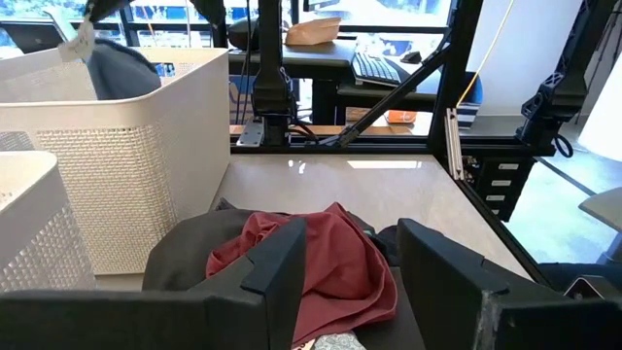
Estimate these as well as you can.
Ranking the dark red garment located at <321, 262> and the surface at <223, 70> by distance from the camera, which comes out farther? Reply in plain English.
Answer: The surface at <223, 70> is further away.
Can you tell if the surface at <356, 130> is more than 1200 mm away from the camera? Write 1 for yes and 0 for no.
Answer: 0
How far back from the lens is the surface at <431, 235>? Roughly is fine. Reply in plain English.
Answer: Depth: 87 mm.
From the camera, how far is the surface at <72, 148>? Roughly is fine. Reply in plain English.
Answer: It's about 285 mm away.
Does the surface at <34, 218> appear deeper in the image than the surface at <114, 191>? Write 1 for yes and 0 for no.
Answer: 0
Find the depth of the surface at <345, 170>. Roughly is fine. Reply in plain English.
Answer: It's roughly 642 mm from the lens.
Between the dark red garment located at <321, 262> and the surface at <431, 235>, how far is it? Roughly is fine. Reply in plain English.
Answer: It's about 229 mm.
